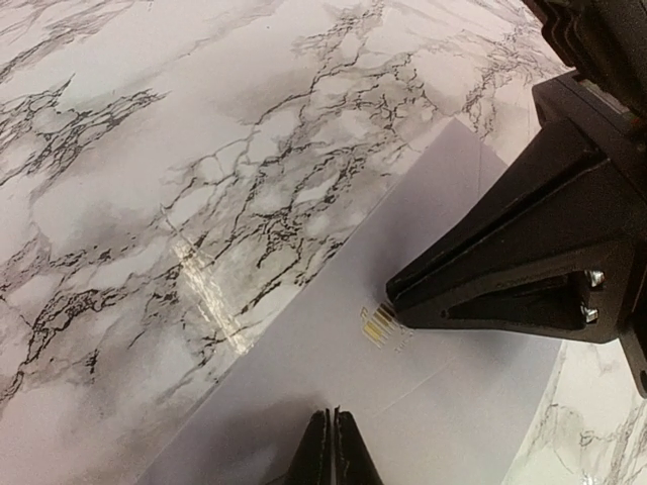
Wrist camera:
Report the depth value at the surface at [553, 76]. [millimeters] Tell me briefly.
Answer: The range from the camera to the surface at [553, 76] is 257 millimeters.
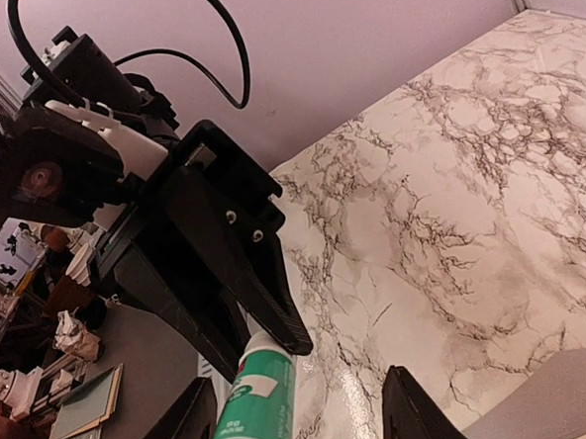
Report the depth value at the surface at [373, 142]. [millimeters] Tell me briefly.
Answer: The range from the camera to the surface at [373, 142] is 521 millimeters.
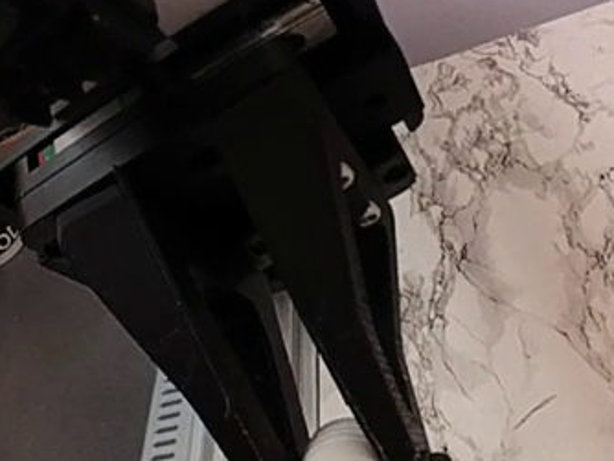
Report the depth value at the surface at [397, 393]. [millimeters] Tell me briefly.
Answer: The range from the camera to the surface at [397, 393] is 114 millimeters.
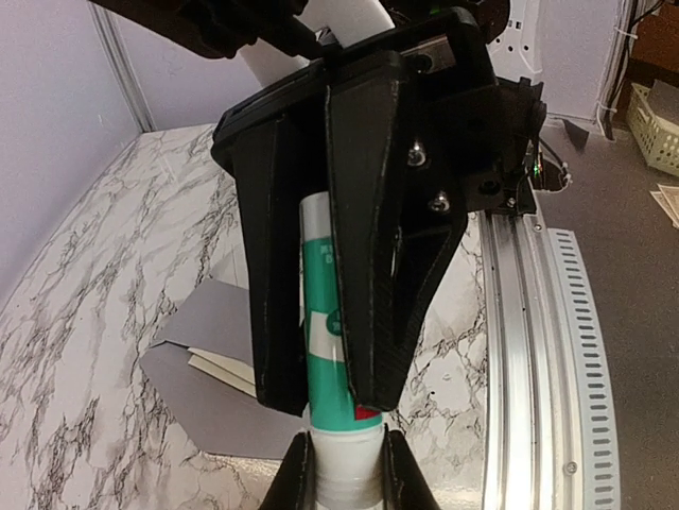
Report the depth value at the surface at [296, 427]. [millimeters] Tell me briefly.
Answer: The range from the camera to the surface at [296, 427] is 274 millimeters.
